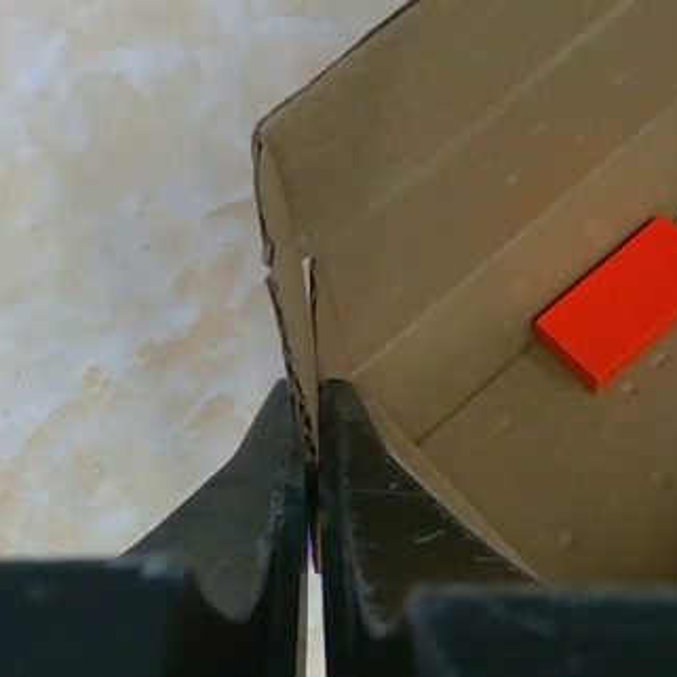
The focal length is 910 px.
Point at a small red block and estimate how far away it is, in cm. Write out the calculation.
Location: (621, 308)
Edges: (599, 264), (661, 336)
Span in the image = √((661 − 599)² + (336 − 264)²) = 95 px
Actual span ≈ 2.6 cm
Depth = focal length × actual span / span in the image = 910 × 2.6 / 95 = 24.9 cm
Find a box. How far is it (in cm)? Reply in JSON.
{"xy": [646, 66], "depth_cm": 19.6}
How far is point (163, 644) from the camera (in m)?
0.03
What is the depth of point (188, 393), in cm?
26.2
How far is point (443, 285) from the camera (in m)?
0.21
